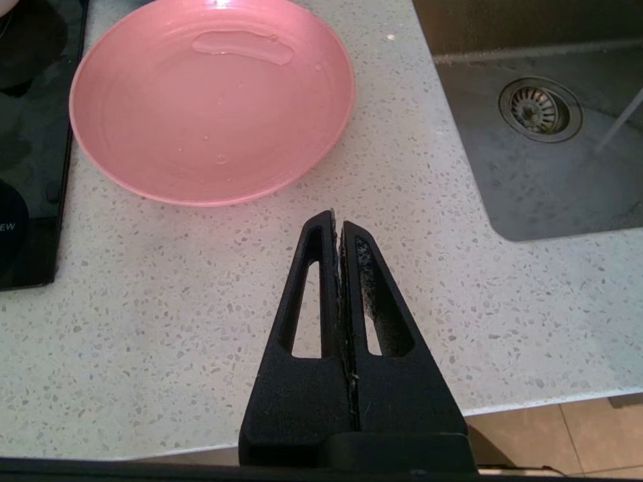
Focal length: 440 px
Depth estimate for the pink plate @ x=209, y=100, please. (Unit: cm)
The camera is 34.3 centimeters from the pink plate @ x=209, y=100.

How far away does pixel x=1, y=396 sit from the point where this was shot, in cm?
I'd estimate 23.5 centimeters.

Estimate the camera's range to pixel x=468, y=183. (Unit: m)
0.318 meters, roughly.

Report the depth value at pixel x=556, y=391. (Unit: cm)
It's roughly 25.6 centimeters from the lens.

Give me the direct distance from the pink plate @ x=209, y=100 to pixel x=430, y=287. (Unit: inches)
Just about 8.7 inches.

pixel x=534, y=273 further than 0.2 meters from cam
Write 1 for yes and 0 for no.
1

